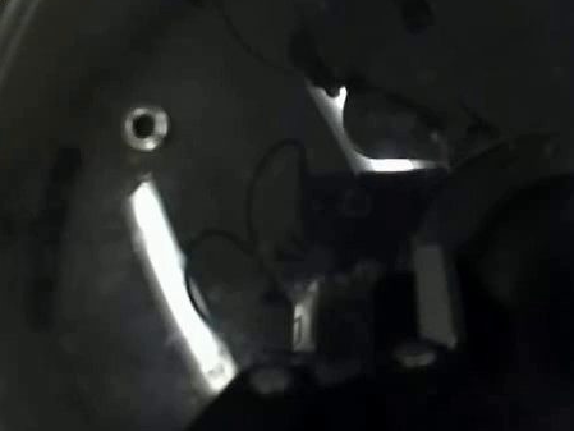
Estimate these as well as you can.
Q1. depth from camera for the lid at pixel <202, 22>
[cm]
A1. 20.8 cm.

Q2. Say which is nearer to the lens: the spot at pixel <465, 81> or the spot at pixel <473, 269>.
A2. The spot at pixel <473, 269>.

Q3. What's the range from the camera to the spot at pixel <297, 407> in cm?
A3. 11.4 cm.

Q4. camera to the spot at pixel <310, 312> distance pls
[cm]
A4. 20.7 cm.

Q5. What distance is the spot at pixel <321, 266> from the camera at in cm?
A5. 20.7 cm.

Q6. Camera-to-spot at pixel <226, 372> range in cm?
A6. 20.8 cm.

